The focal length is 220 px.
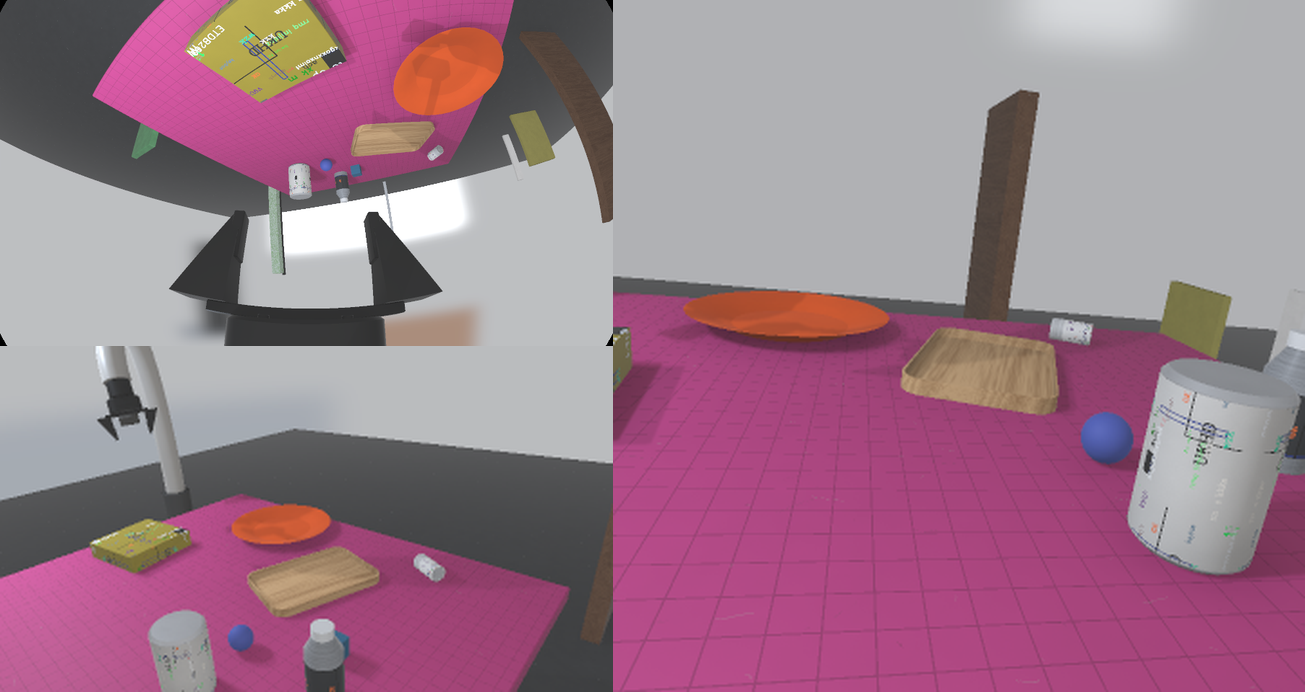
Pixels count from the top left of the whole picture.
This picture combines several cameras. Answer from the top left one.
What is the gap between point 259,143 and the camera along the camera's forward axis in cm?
57.4

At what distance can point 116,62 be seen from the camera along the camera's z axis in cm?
23.5

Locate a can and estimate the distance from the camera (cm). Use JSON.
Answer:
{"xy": [299, 180], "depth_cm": 69.7}

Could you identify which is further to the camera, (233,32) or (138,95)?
(138,95)

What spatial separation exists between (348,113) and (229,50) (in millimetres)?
309

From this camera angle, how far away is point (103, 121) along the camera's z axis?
4.477ft

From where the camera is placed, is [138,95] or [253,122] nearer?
[138,95]

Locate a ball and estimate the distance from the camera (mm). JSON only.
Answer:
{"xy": [326, 165], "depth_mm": 683}

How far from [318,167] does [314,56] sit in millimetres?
525

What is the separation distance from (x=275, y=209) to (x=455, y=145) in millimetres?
1512

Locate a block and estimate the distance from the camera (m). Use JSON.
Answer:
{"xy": [356, 170], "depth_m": 0.772}

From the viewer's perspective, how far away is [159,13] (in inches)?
7.45

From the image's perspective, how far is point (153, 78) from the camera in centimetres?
30.0

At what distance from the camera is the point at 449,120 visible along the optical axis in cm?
51.1

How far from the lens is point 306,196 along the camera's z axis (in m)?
0.70

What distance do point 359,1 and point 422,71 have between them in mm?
197

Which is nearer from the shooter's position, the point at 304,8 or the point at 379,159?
the point at 304,8

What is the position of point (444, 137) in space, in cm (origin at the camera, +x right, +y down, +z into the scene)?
(46.1, -11.7, 61.0)

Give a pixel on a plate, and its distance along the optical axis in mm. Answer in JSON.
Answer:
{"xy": [448, 71], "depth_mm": 332}

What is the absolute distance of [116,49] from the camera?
2.612 ft

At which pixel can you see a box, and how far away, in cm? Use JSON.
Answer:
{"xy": [266, 44], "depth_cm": 24.6}

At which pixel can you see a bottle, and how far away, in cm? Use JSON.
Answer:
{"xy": [342, 186], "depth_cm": 81.0}

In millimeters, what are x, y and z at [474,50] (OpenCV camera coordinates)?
(311, -229, 268)
